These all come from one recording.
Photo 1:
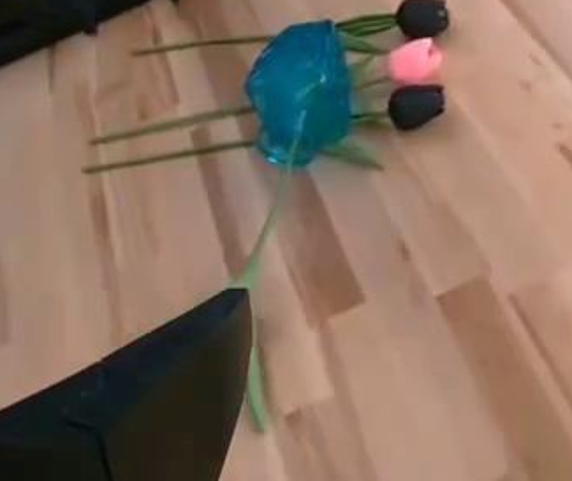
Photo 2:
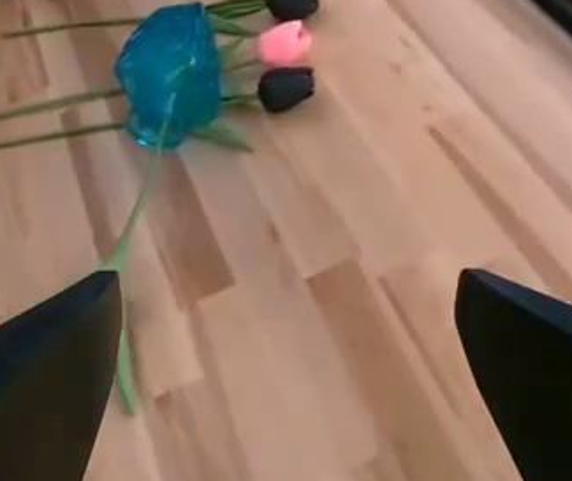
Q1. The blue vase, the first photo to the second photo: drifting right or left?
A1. left

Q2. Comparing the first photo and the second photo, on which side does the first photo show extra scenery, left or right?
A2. left

